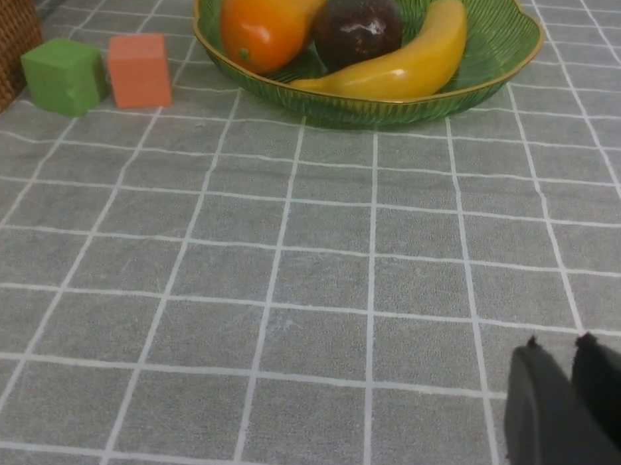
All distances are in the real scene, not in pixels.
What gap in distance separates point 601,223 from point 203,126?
0.817 feet

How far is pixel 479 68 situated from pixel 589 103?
0.083 meters

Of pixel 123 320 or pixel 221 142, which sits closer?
pixel 123 320

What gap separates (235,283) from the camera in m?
0.294

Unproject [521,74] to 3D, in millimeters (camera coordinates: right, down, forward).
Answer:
(162, -121, 463)

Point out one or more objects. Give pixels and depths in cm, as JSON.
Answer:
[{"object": "plate", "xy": [485, 42], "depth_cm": 47.6}]

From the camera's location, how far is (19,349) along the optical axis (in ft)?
0.860

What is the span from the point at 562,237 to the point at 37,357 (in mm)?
266

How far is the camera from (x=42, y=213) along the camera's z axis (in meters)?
0.329

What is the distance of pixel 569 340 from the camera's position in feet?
0.894

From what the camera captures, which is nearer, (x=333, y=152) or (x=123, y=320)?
(x=123, y=320)

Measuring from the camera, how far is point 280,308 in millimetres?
282

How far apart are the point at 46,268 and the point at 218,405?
0.119 meters

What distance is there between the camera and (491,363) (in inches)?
10.30

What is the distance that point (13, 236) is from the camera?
0.315 metres

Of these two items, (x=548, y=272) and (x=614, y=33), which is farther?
(x=614, y=33)

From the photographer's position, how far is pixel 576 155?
0.383 meters

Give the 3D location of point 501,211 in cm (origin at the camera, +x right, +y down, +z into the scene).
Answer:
(10.8, -1.2, 34.1)
